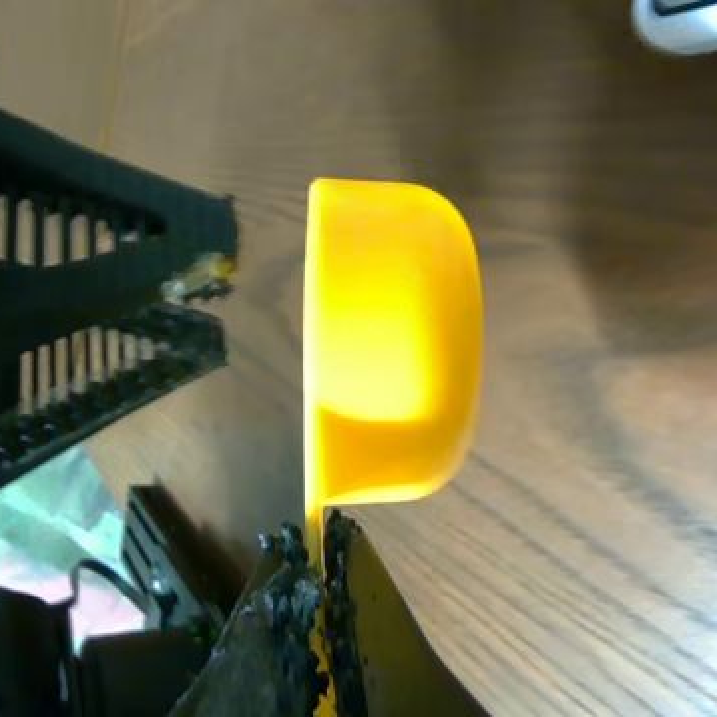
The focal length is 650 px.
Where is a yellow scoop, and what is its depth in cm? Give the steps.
Pixel: (391, 255)
Edges: (392, 184), (392, 500)
Apparent size = 500 - 184 = 316 px
True size ≈ 5.2 cm
Depth = focal length × true size / apparent size = 650 × 5.2 / 316 = 10.7 cm
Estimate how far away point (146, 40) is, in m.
0.658
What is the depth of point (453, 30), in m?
0.244
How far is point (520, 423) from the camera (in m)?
0.201
